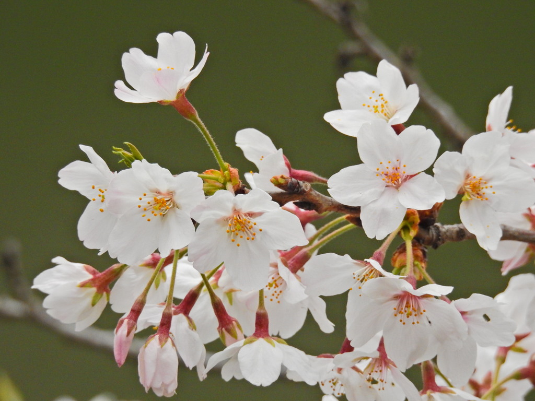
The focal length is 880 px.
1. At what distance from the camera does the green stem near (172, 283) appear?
0.257 m.
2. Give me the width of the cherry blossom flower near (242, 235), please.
0.031 m.
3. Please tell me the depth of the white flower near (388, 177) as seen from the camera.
0.254 m.
